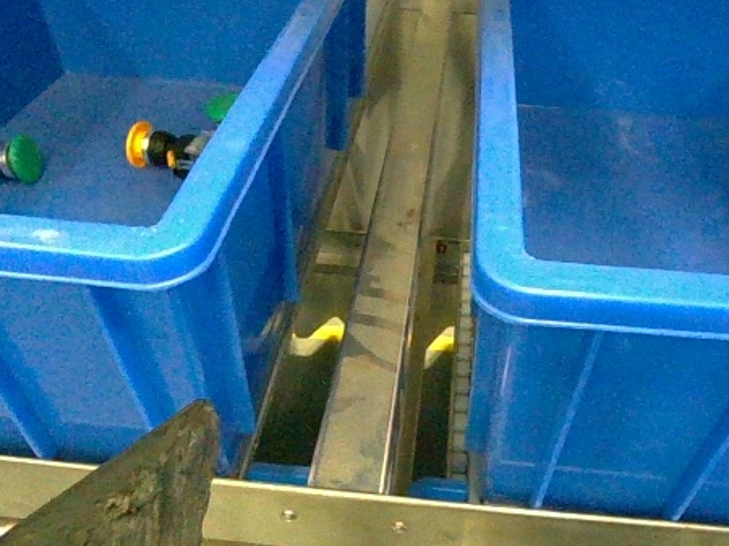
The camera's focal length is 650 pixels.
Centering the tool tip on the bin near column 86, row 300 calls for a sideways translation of 13.1 cm left.
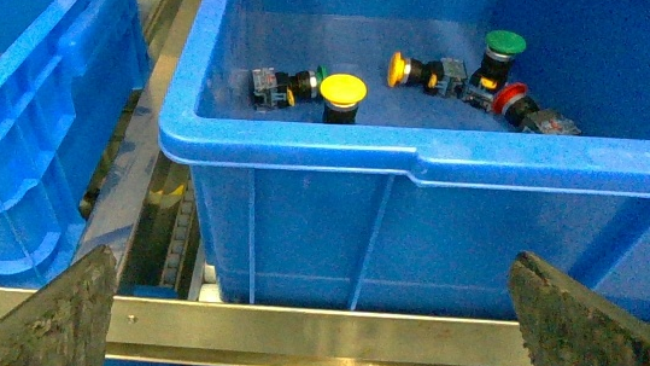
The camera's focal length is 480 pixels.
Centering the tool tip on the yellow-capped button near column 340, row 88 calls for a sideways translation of 5.9 cm right.
